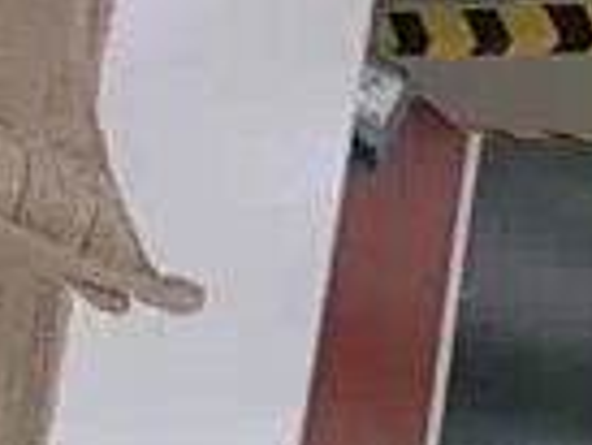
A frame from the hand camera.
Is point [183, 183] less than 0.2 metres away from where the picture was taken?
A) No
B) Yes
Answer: A
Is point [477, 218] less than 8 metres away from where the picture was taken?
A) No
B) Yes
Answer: B
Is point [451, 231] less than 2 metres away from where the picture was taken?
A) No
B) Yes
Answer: A
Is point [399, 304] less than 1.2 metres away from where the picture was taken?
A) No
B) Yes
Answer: A
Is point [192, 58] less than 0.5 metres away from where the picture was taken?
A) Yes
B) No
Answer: A
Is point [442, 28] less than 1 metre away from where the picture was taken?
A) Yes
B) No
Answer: B
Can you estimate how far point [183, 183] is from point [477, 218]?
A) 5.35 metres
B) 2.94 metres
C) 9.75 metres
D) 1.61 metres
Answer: B
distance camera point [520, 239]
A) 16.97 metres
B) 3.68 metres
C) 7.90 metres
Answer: B
